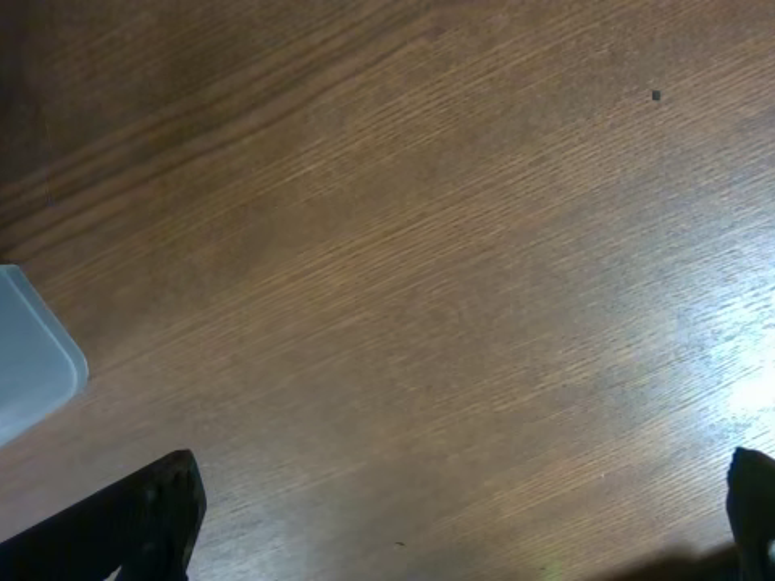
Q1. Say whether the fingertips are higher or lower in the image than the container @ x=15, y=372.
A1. lower

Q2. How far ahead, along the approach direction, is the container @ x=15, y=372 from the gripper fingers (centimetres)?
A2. about 16.3 centimeters

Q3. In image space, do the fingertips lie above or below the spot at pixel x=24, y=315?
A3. below

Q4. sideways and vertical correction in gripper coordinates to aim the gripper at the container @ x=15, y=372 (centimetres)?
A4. left: 23.8 centimeters / down: 8.6 centimeters

